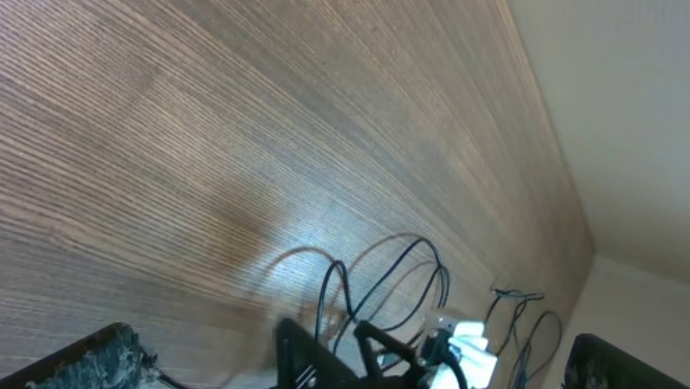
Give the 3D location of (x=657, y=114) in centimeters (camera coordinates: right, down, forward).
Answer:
(37.1, -9.5, 51.9)

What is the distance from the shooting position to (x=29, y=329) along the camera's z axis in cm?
22.5

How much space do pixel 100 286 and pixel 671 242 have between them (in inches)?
36.64

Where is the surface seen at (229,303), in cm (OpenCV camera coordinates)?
(-7.8, 7.4, 31.0)

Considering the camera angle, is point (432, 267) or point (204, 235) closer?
point (204, 235)

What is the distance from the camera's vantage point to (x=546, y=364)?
100.1cm

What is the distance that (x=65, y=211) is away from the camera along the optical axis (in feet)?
0.730

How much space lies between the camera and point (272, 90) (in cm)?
28.9

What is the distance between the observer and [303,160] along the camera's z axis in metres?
0.323

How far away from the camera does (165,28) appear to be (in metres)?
0.232

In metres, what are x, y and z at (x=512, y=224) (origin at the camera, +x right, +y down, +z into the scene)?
(0.240, 0.043, 0.636)

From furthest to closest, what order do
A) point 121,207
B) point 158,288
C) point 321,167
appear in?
point 321,167
point 158,288
point 121,207

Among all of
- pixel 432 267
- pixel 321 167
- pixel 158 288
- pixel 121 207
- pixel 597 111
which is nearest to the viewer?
pixel 121 207

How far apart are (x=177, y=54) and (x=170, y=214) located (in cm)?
8.9

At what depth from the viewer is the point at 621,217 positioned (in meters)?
0.829

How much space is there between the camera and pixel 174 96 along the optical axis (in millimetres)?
245

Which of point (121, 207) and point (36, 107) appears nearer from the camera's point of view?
point (36, 107)

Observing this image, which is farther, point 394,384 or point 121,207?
point 394,384

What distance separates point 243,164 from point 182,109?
5.4 centimetres

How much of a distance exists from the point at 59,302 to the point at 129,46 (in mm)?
133

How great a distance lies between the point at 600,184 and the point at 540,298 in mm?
238

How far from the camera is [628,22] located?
426 millimetres

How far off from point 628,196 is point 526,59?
365 mm
